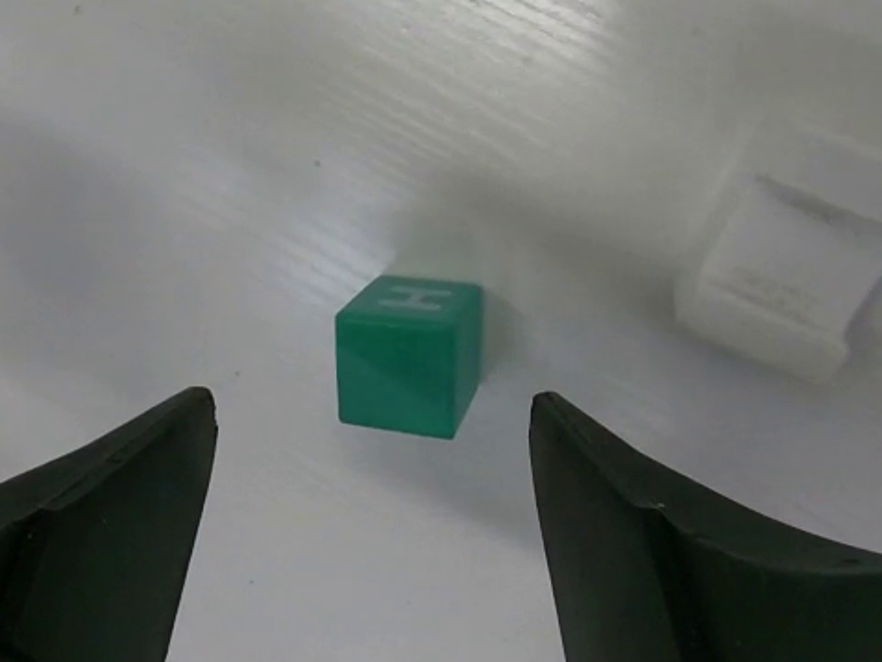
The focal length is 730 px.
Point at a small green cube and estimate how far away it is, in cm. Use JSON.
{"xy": [407, 333], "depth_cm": 16.4}
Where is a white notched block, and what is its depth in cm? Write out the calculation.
Position in the image: (814, 219)
Opposite edges: (760, 360), (866, 149)
Apparent size = √((866 - 760)² + (360 - 149)²) = 236 px
Physical size ≈ 4.6 cm
Depth = focal length × physical size / apparent size = 730 × 4.6 / 236 = 14.2 cm
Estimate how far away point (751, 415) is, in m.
0.17
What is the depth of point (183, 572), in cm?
12.9
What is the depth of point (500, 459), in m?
0.20
